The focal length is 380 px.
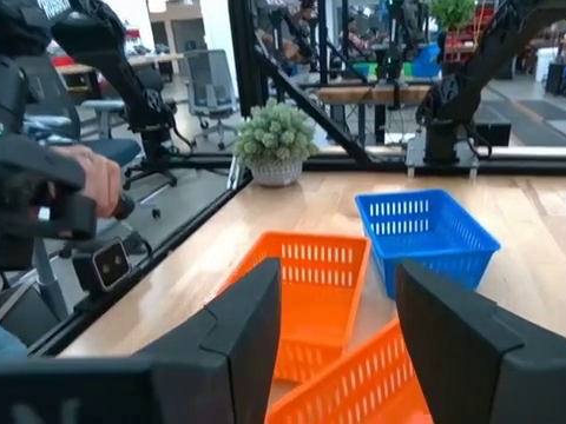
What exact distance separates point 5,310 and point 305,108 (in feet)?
2.17

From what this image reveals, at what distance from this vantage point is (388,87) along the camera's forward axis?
1902 millimetres

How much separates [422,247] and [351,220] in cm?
10.6

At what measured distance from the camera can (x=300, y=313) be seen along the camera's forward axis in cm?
33.7

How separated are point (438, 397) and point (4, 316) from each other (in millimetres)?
849

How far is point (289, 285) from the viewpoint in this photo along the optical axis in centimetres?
37.9

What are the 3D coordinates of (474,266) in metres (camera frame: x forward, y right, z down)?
(0.323, 0.168, 0.048)

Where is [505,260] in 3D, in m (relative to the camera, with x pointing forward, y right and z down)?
(0.385, 0.233, 0.051)

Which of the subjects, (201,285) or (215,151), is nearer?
(201,285)

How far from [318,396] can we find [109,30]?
0.58m

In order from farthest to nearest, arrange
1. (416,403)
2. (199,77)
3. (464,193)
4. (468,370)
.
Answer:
(199,77), (464,193), (416,403), (468,370)

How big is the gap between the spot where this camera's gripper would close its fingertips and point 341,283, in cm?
26.7

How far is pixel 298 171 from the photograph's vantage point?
626 millimetres

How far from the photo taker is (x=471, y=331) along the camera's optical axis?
6.6 cm

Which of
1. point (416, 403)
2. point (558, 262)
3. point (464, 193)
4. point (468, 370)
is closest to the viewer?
point (468, 370)

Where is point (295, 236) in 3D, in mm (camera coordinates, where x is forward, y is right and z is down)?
(371, 13, 23)

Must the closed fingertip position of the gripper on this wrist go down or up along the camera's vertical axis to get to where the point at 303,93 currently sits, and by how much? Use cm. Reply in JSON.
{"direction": "up", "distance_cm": 22.3}

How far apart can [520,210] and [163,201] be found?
7.835ft

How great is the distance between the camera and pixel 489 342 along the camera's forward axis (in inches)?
2.38

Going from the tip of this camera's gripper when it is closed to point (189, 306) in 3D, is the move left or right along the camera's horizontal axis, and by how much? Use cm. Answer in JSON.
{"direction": "left", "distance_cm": 10.2}

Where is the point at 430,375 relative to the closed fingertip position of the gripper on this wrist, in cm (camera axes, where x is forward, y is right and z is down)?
(-2.7, 1.6, 1.8)

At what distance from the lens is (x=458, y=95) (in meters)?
0.55

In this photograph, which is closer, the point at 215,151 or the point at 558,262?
the point at 558,262

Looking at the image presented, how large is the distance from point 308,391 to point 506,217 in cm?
39.1

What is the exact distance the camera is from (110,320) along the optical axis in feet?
1.12

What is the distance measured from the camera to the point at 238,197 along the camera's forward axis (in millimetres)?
605

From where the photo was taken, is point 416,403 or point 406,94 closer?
point 416,403
